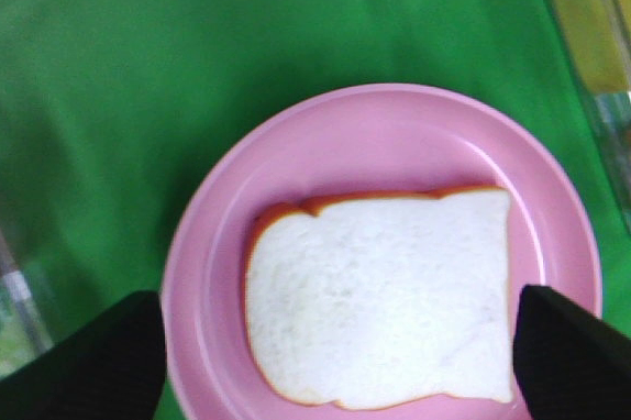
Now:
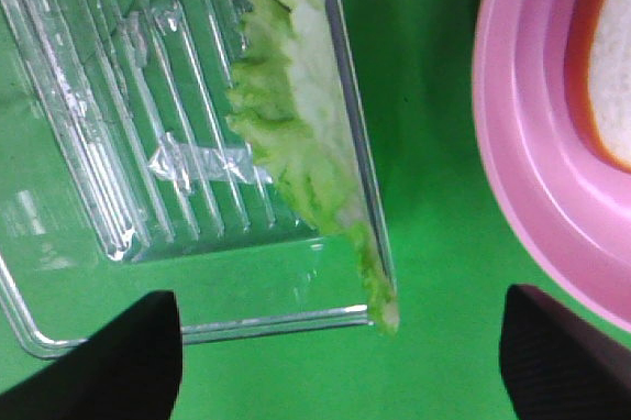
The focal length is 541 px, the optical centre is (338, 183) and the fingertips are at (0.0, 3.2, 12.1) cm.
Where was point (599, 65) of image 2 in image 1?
[257, 341]
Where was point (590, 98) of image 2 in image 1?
[259, 364]
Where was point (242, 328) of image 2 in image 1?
out of view
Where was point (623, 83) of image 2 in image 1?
[276, 349]
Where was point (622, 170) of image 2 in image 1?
[298, 405]
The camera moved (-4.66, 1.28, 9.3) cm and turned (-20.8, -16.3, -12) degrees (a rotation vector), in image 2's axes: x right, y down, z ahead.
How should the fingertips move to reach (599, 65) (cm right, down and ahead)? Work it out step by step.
Match in image 1: (257, 341)
Lens distortion: small
With the camera's turn undone = (257, 341) rotated by (20.8, 16.3, 12) degrees = (403, 137)
Parallax in x = 403 - 599 = -196 px
Pixels from centre = 403 - 338 = 65 px
Depth = (focal length × move right - pixels from centre × move ahead) / parallax = (541 × (-4.66) - 65 × 9.3) / (-196) = (-2521.06 - 604.5) / (-196) = -3125.56 / (-196) = 15.9 cm
Right of the camera = (x - centre x) × depth / focal length = (599 - 338) × 15.9 / 541 = 7.7 cm
Down from the camera = (y - centre y) × depth / focal length = (65 - 183) × 15.9 / 541 = -3.5 cm
From the fingertips = (right, down, depth) - fingertips = (7.7, -3.5, 15.9) - (0.0, 3.2, 12.1) = (7.7, -6.7, 3.8) cm
Would closing now pinch that exact spot? no
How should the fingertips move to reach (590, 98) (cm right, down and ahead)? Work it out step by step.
Match in image 1: (259, 364)
Lens distortion: small
With the camera's turn undone = (259, 364) rotated by (20.8, 16.3, 12) degrees = (401, 158)
Parallax in x = 401 - 590 = -189 px
Pixels from centre = 401 - 338 = 63 px
Depth = (focal length × move right - pixels from centre × move ahead) / parallax = (541 × (-4.66) - 63 × 9.3) / (-189) = (-2521.06 - 585.9) / (-189) = -3106.96 / (-189) = 16.4 cm
Right of the camera = (x - centre x) × depth / focal length = (590 - 338) × 16.4 / 541 = 7.6 cm
Down from the camera = (y - centre y) × depth / focal length = (98 - 183) × 16.4 / 541 = -2.6 cm
From the fingertips = (right, down, depth) - fingertips = (7.6, -2.6, 16.4) - (0.0, 3.2, 12.1) = (7.6, -5.8, 4.3) cm
Would closing now pinch that exact spot? no
